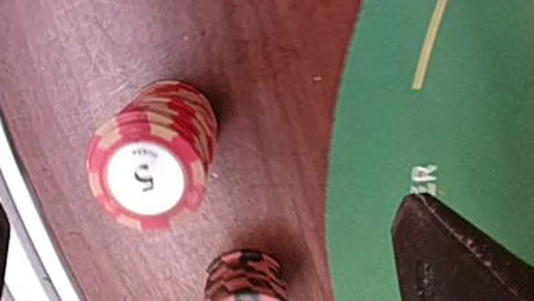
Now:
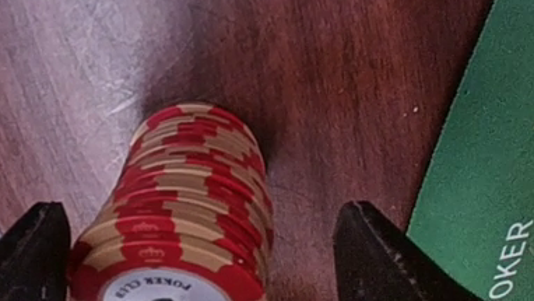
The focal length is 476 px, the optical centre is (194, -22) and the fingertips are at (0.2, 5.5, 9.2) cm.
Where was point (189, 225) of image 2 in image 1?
[155, 117]
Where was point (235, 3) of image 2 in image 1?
[189, 14]
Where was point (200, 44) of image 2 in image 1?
[169, 42]
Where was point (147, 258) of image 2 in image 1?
[132, 134]
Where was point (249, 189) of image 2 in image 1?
[193, 111]
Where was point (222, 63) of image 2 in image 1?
[184, 54]
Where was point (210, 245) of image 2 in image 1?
[167, 128]
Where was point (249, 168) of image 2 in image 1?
[198, 106]
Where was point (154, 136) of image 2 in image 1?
[140, 95]
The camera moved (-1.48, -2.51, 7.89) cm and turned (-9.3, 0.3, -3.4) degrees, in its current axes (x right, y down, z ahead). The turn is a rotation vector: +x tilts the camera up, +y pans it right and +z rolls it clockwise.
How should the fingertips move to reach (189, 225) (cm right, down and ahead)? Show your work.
Same point in image 1: (155, 117)
Lens distortion: too large to triangulate
Depth by eye ~ 7.8 cm
Right of the camera ~ -0.1 cm
Down from the camera ~ 4.4 cm
From the fingertips = (right, down, depth) - fingertips = (-0.1, 4.4, 7.8) - (0.2, 5.5, 9.2) = (-0.3, -1.1, -1.4) cm
Between the fingers? maybe
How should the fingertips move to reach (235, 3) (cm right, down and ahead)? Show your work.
Same point in image 1: (189, 14)
Lens distortion: small
With the camera's turn undone = (189, 14) rotated by (9.3, -0.3, 3.4) degrees = (187, -64)
Disparity in y = -64 - 3 = -67 px
Pixels from centre = -64 - (-22) = -42 px
Depth = (focal length * move down - pixels from centre * move ahead) / disparity = (476 * (-2.51) - (-42) * 7.89) / (-67) = (-1194.76 - (-331.38)) / (-67) = -863.38 / (-67) = 12.9 cm
Right of the camera = (x - centre x) * depth / focal length = (235 - 194) * 12.9 / 476 = 1.1 cm
Down from the camera = (y - centre y) * depth / focal length = (3 - (-22)) * 12.9 / 476 = 0.7 cm
From the fingertips = (right, down, depth) - fingertips = (1.1, 0.7, 12.9) - (0.2, 5.5, 9.2) = (0.9, -4.8, 3.7) cm
Between the fingers? no
